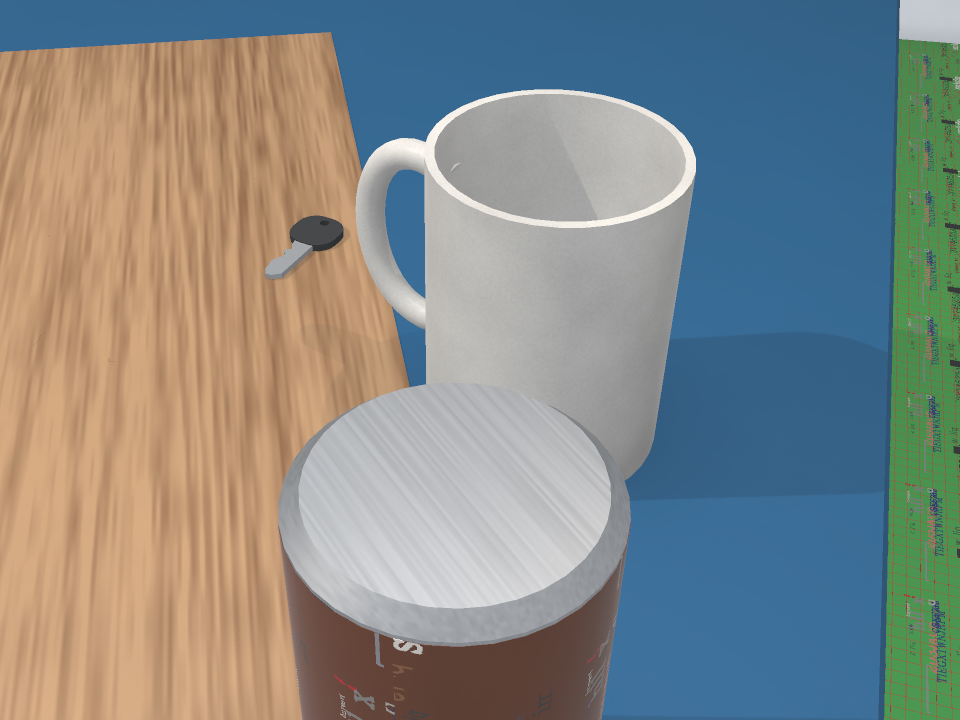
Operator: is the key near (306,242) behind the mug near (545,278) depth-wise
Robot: Yes
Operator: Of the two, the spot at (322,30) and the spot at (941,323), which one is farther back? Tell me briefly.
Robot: Probably the spot at (941,323).
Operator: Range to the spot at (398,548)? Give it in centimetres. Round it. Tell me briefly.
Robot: Approximately 21 cm.
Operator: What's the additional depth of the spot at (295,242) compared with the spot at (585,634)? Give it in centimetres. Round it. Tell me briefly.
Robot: Just about 28 cm.
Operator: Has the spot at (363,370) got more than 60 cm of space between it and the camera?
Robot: No
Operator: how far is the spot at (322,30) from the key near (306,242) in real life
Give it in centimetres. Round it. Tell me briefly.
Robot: Close to 21 cm.
